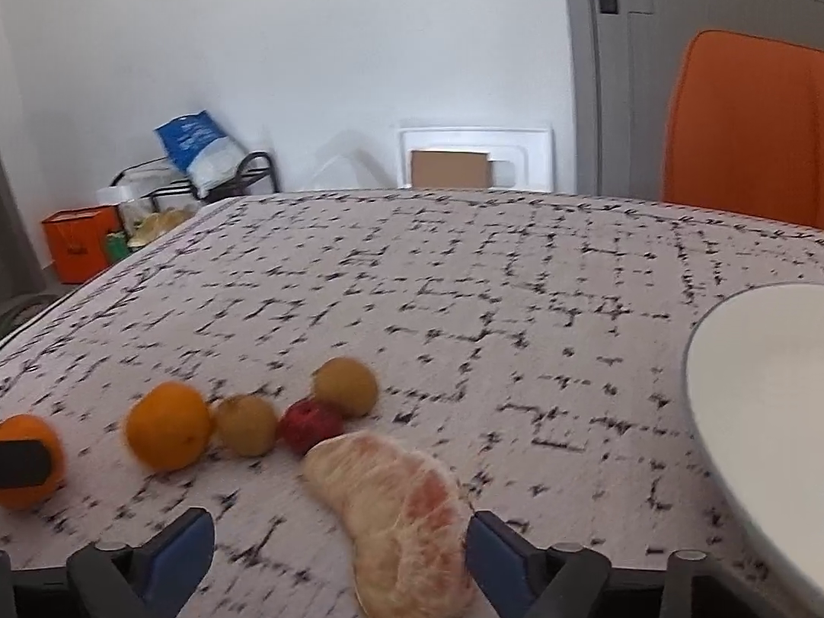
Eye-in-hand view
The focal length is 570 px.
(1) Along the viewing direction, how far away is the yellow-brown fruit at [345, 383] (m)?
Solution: 0.236 metres
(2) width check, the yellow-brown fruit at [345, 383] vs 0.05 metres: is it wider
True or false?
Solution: false
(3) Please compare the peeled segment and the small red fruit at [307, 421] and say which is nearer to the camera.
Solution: the peeled segment
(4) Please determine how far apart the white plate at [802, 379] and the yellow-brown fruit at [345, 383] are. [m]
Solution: 0.208 metres
